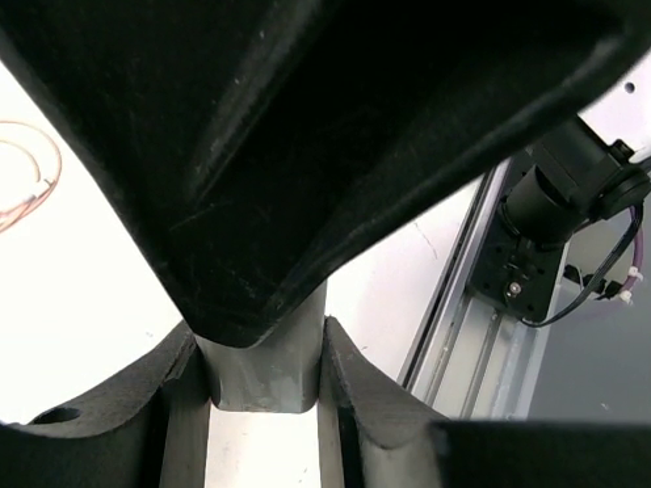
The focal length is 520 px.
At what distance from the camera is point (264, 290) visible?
0.272 feet

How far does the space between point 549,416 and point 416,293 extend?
0.453 feet

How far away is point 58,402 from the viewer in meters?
0.337

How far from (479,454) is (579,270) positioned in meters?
0.501

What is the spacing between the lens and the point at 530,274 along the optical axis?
0.453 m

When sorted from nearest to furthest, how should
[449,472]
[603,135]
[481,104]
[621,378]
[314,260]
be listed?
[449,472], [481,104], [314,260], [603,135], [621,378]

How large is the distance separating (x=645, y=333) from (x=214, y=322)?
1.581 feet

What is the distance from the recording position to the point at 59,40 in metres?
0.054

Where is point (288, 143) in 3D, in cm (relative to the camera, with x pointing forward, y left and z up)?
(6.5, 0.5, 1.3)

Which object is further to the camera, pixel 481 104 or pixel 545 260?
pixel 545 260

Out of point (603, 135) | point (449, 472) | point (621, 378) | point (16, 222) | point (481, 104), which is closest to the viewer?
point (449, 472)

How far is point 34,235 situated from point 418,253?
1.052 feet

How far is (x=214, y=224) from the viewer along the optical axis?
0.240 ft

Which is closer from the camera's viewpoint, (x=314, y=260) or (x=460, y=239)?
(x=314, y=260)

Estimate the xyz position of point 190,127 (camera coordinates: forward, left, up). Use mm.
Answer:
(63, 17, 14)

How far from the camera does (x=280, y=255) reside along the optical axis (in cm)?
7.8

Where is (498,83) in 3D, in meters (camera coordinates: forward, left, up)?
(0.055, -0.018, 0.016)

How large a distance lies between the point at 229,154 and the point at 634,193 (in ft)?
1.247

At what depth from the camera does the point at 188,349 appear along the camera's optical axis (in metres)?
0.109

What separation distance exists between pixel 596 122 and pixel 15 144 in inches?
17.98

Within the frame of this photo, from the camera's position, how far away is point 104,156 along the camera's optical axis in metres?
0.062

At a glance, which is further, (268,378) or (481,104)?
(268,378)

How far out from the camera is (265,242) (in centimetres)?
7.6
